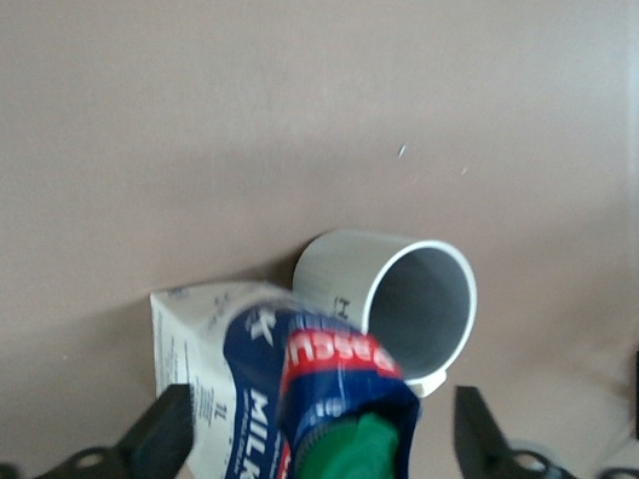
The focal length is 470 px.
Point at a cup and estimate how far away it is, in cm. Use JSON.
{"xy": [406, 290], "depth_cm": 32.6}
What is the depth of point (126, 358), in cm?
27.6
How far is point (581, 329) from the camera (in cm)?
51.6
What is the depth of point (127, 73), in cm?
25.9
